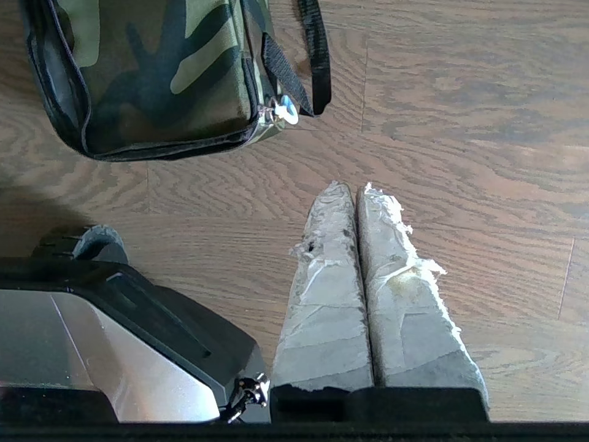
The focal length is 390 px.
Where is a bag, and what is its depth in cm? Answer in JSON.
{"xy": [165, 77], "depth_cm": 37.6}
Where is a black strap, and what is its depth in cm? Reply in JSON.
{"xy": [280, 72], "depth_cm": 41.3}
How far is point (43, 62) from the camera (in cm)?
38.5
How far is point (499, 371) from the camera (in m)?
0.612
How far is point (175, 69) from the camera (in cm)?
37.2
